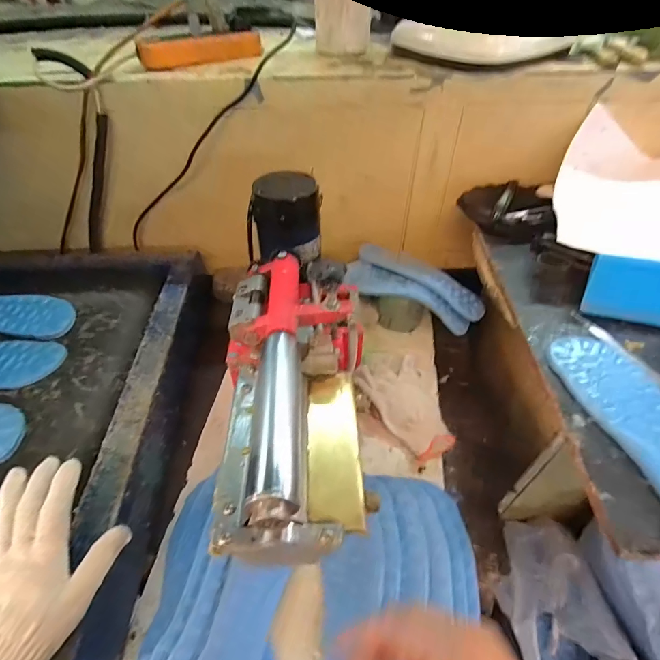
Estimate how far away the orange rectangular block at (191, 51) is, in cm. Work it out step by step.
Edges: (137, 56), (261, 45)
Real size ≈ 20.3 cm
Apparent size = √((261 − 137)² + (56 − 45)²) = 124 px
Focal length ≈ 390 px
Depth = focal length × real size ÷ apparent size = 390 × 20.3 ÷ 124 = 63.8 cm
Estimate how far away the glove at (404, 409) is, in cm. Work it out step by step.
Edges: (372, 356), (441, 455)
Real size ≈ 18.5 cm
Apparent size = √((441 − 372)² + (455 − 356)²) = 121 px
Depth = focal length × real size ÷ apparent size = 390 × 18.5 ÷ 121 = 59.6 cm
